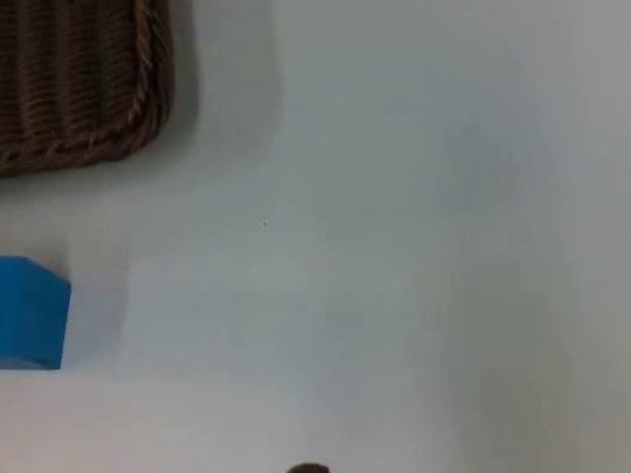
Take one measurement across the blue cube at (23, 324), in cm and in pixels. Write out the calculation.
Actual size ~ 5.8 cm
Edges: (23, 257), (23, 369)
Size in the image = 369 - 257 = 112 px
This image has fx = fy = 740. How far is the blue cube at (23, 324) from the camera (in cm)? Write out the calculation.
Depth = focal length * actual size / size in the image = 740 * 5.8 / 112 = 38.3 cm
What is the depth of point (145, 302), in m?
0.400
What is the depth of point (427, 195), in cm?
40.0
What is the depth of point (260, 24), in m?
0.437
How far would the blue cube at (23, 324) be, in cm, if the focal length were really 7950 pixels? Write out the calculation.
Depth = focal length * actual size / size in the image = 7950 * 5.8 / 112 = 411.7 cm
